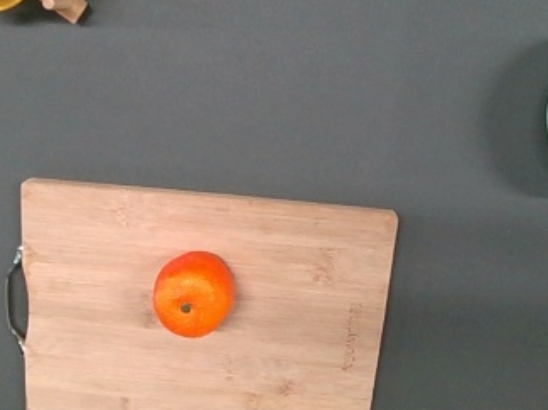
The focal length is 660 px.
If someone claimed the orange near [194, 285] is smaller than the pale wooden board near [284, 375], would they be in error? no
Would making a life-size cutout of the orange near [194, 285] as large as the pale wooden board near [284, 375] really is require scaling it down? no
